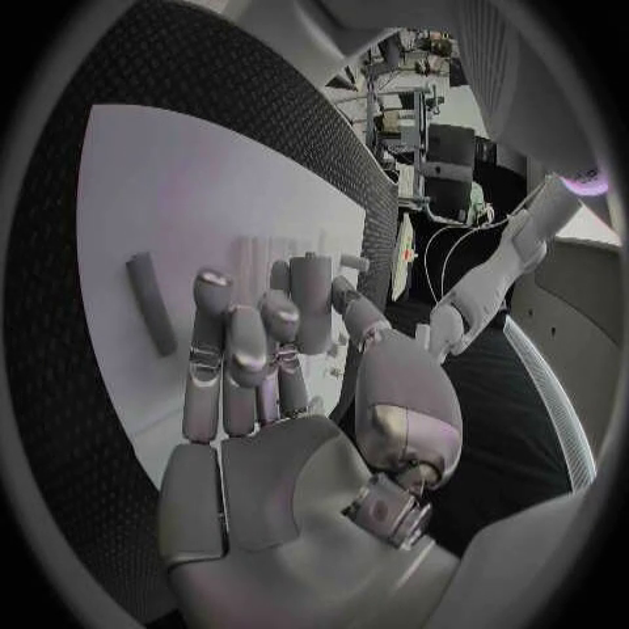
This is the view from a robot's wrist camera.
A string stretched from the surface at 190,307 to the surface at 300,227 would measure 12.5cm.
Along the optical axis, the surface at 330,253 is offset behind the surface at 188,312 by 13.5cm.
The surface at 190,307 lies at roughly 10.5cm from the camera.
Of the two, the surface at 185,249 and the surface at 300,227, the farther is the surface at 300,227.
The camera depth at the surface at 248,240 is 13.2cm.
